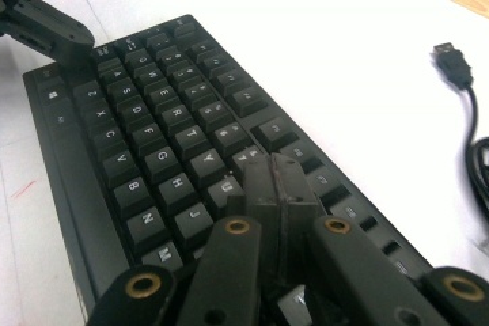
I need the width of one of the keys.
Answer:
0.015 m, roughly.
Tell me how far into the scene the keys sits, measured from the camera.
Answer:
It's roughly 0.146 m from the lens.
